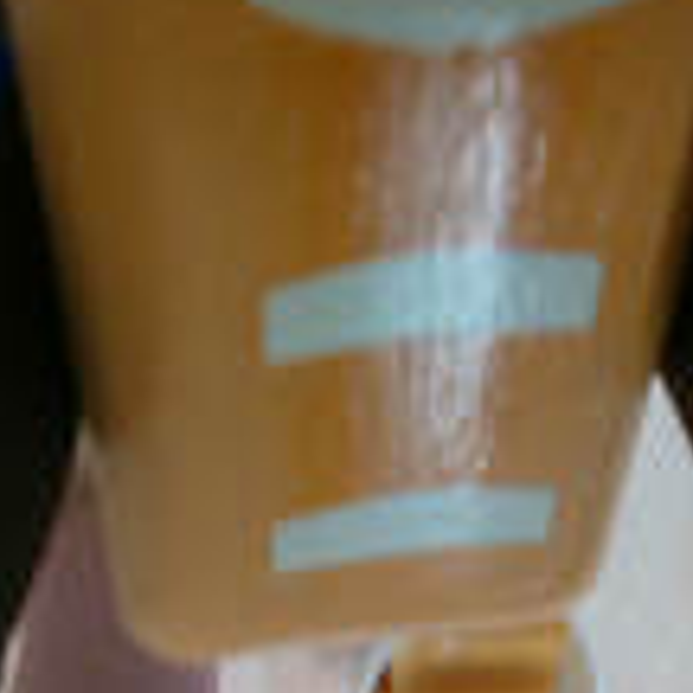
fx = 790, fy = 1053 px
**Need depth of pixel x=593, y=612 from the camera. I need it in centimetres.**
~38.7 cm

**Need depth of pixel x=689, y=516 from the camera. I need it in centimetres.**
~37.0 cm

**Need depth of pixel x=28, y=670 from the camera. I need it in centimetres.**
~28.9 cm

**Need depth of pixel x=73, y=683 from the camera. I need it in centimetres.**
~27.6 cm

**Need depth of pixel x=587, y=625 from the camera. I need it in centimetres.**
~38.8 cm

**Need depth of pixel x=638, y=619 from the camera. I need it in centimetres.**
~39.3 cm

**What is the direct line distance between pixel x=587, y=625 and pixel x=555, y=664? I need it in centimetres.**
~5.1 cm

